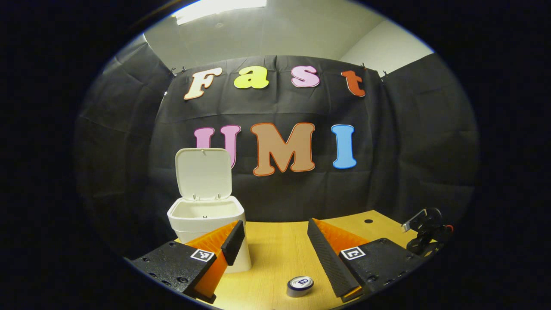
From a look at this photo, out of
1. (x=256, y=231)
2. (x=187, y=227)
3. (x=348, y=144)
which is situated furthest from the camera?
(x=348, y=144)

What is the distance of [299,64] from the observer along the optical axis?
696 millimetres

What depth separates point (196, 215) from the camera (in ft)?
1.209

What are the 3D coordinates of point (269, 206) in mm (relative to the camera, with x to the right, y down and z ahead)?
(-34, 315, 699)

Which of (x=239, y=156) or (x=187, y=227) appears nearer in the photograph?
(x=187, y=227)

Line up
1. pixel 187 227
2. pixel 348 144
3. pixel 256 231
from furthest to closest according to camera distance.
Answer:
pixel 348 144, pixel 256 231, pixel 187 227

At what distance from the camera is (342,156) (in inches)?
26.30

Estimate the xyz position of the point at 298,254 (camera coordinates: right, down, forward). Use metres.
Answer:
(0.088, 0.428, 0.386)

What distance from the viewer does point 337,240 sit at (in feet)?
0.288

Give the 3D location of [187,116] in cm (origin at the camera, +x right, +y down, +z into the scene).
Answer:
(-56.4, -29.3, 70.4)

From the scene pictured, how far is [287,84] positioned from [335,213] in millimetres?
912

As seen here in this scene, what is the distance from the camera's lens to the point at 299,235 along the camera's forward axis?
21.17 inches

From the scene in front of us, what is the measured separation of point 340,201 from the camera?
2.222ft

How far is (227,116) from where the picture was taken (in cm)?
69.2

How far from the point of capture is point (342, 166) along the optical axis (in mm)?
672

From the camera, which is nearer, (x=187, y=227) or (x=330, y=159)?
(x=187, y=227)

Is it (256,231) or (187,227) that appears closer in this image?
(187,227)

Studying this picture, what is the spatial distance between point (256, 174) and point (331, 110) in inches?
22.11

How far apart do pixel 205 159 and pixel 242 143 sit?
1.032 feet

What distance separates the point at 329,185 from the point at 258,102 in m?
0.650

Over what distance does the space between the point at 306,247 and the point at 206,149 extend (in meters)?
0.566

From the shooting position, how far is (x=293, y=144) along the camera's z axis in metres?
0.677

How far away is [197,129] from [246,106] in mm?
325
